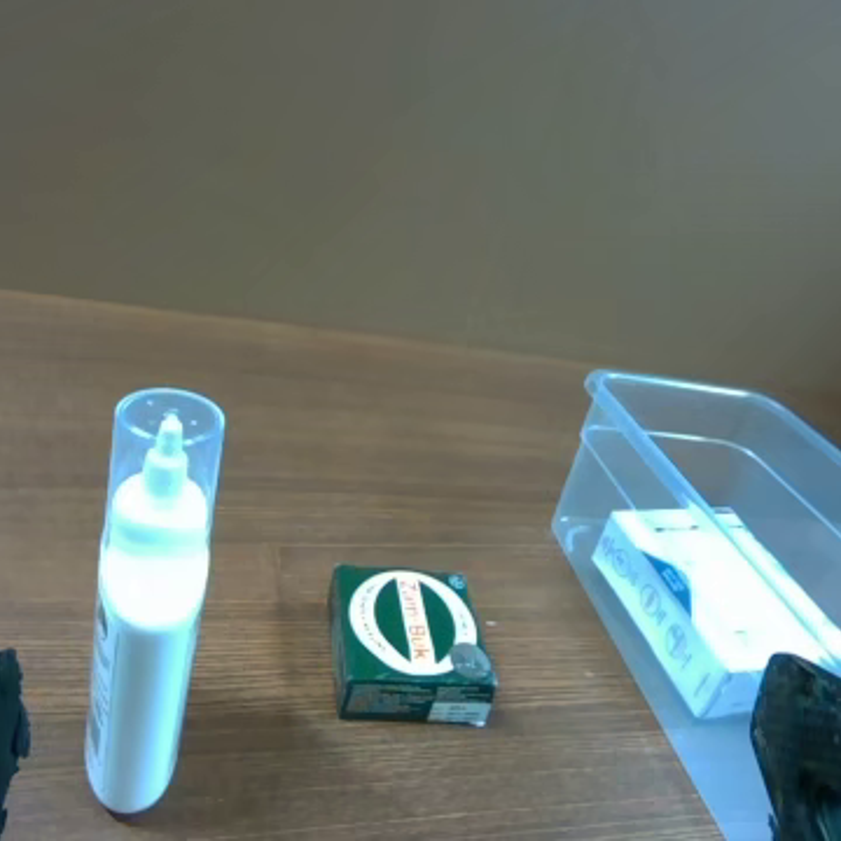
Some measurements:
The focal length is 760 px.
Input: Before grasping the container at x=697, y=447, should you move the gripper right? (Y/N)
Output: Y.
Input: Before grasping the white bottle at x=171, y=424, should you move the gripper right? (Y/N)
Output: N.
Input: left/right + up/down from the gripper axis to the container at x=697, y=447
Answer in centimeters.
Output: Right by 18.0cm / down by 13.9cm.
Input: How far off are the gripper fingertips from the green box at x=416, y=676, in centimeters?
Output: Approx. 21.5cm.
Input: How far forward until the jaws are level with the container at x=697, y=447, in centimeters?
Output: Approx. 32.6cm.
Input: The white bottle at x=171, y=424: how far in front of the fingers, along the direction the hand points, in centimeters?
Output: Approx. 11.1cm.
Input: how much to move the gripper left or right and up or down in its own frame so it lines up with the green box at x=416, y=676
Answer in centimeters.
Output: Right by 0.9cm / down by 14.9cm.
